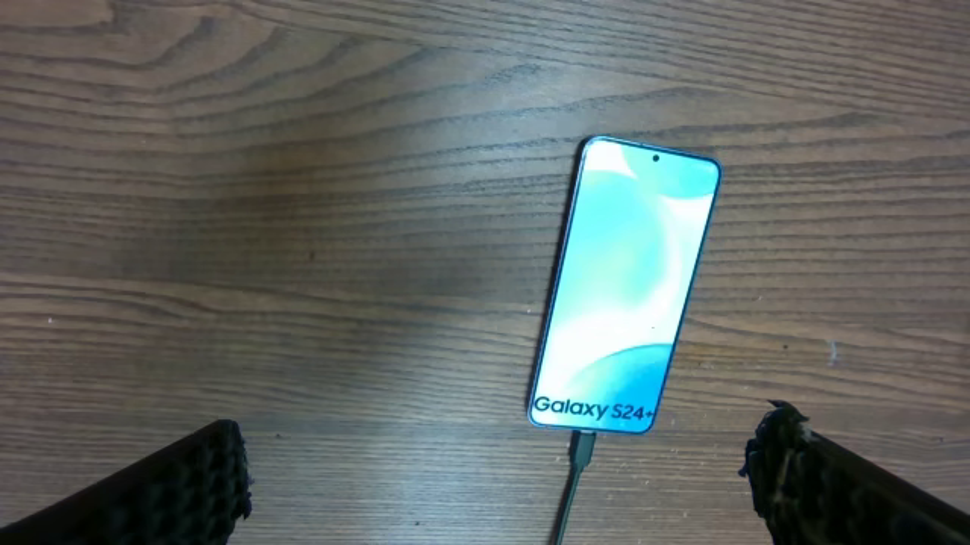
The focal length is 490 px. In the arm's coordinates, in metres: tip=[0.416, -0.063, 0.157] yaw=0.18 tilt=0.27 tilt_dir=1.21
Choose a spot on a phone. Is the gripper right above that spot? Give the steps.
Phone: pixel (644, 186)
Going straight down, the gripper lands at: (438, 270)
Offset right in the picture ≈ 0.103 m
Offset up in the picture ≈ 0.043 m
Picture right, in the arm's axes = (cos(yaw), sin(yaw)) = (cos(0.18), sin(0.18)) = (0.984, 0.179)
Picture up, in the arm's axes = (-sin(yaw), cos(yaw)) = (-0.179, 0.984)
Move = offset right × picture right + offset up × picture up = 0.103 × (0.984, 0.179) + 0.043 × (-0.179, 0.984) = (0.094, 0.061) m
Target = tip + move = (0.416, -0.063) + (0.094, 0.061) = (0.510, -0.002) m
Distance to move = √(0.094² + 0.061²) = 0.112 m
Lined up (within 0.02 m)? 0.112 ≥ 0.02, so no
